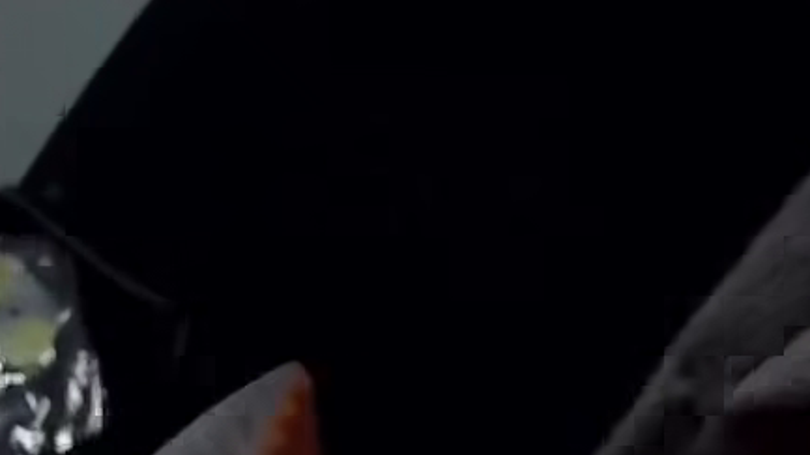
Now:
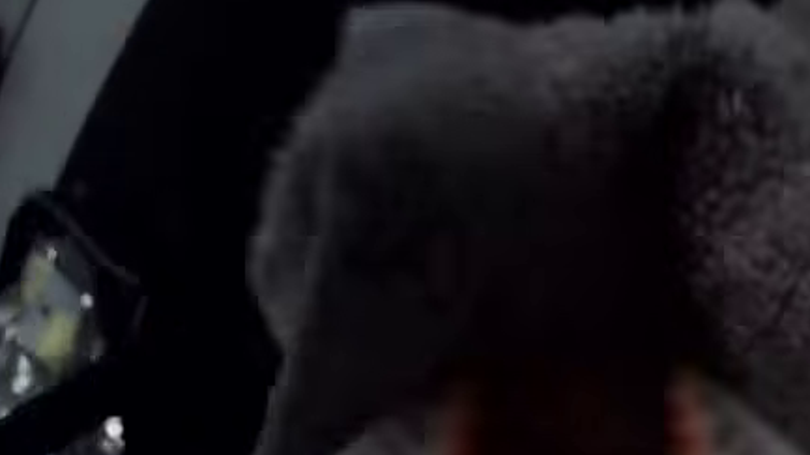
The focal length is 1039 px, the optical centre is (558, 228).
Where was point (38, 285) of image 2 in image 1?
[5, 285]
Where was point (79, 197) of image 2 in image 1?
[54, 199]
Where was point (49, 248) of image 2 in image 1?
[20, 247]
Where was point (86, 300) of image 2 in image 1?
[67, 307]
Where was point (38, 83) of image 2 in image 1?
out of view
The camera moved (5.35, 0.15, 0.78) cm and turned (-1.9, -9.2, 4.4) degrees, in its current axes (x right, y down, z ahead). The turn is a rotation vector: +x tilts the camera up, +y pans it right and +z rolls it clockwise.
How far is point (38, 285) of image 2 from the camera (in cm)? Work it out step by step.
Match in image 1: (5, 285)
Lens distortion: too large to triangulate
Depth by eye ≈ 34.6 cm
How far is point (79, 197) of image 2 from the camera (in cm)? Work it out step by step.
Match in image 1: (54, 199)
Lens distortion: too large to triangulate
Depth by eye ≈ 35.5 cm
